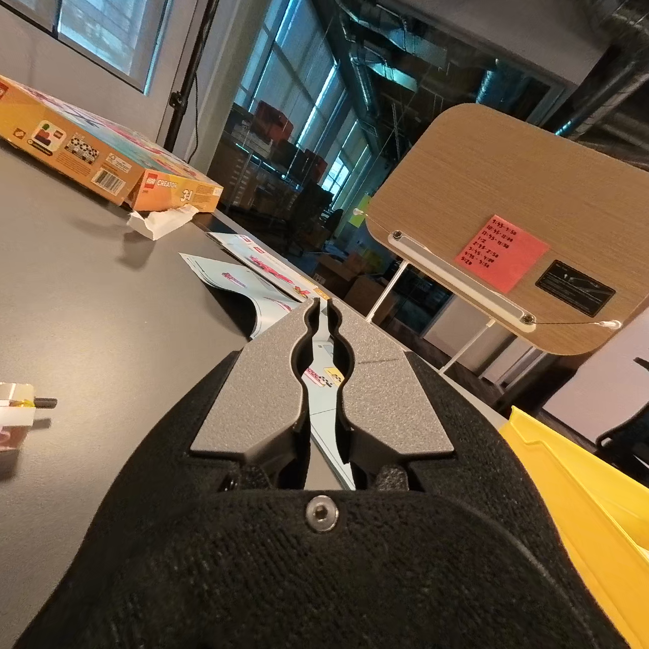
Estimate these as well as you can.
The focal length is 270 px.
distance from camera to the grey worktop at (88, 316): 19.3 cm.
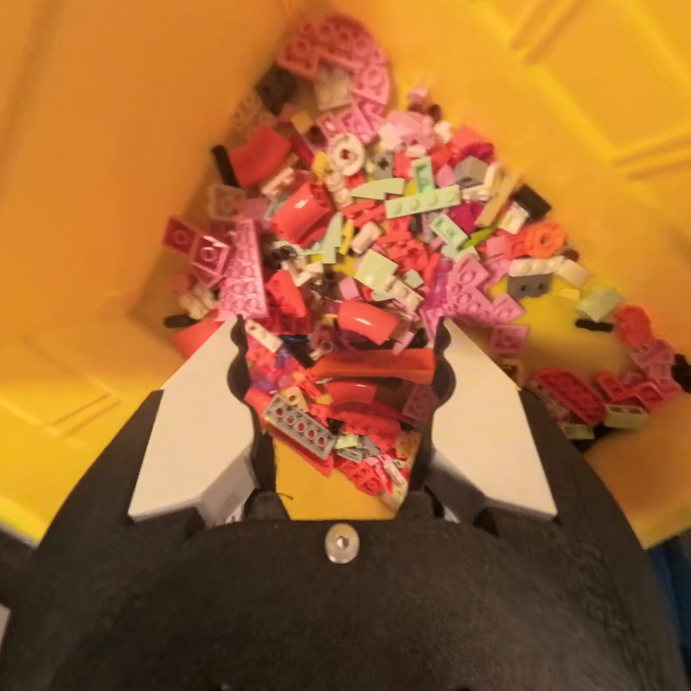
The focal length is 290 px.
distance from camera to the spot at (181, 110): 11.4 cm.
